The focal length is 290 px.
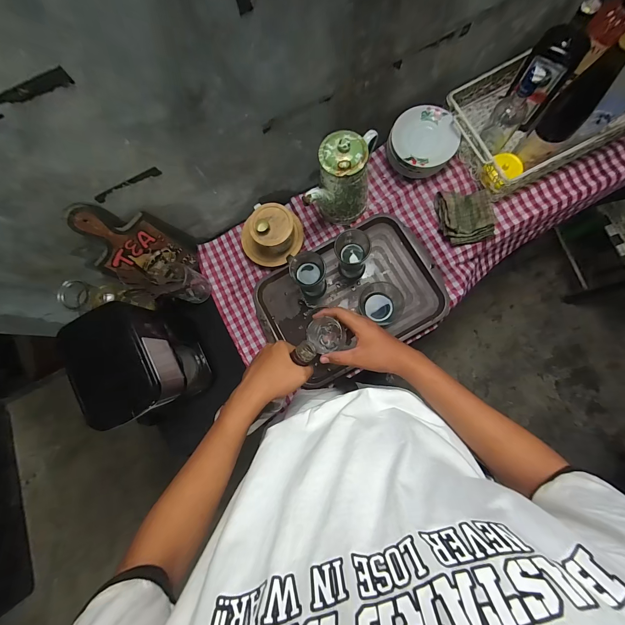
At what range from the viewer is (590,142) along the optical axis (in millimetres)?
616

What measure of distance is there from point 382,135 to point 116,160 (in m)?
0.561

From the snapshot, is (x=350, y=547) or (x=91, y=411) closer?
(x=350, y=547)

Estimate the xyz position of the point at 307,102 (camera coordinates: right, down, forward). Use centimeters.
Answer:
(-0.9, -39.5, 54.5)

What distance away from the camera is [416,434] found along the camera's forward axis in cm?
33.6

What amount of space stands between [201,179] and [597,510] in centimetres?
73.8

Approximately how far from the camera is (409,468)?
0.278 metres

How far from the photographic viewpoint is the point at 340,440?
0.316 m

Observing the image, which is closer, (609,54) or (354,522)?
(354,522)

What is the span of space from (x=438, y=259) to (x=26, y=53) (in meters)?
0.748

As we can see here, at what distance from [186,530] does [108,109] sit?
1.818 ft

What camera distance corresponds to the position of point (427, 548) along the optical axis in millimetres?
190

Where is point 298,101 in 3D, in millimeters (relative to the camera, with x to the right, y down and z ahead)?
(-25, -390, 535)

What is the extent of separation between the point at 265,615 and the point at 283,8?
0.630 metres

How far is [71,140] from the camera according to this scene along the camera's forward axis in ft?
1.394

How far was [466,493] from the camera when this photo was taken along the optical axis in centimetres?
25.9

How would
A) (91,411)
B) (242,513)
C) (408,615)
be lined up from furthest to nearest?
(91,411)
(242,513)
(408,615)

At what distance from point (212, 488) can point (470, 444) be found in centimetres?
33.2

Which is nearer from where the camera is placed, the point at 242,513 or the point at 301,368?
the point at 242,513

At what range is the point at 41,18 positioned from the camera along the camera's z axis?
0.990 ft

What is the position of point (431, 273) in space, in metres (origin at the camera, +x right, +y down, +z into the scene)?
(0.289, -0.094, 0.702)

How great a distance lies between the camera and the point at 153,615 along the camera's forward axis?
24.3 cm

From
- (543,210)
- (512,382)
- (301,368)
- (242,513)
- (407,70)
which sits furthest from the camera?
(512,382)
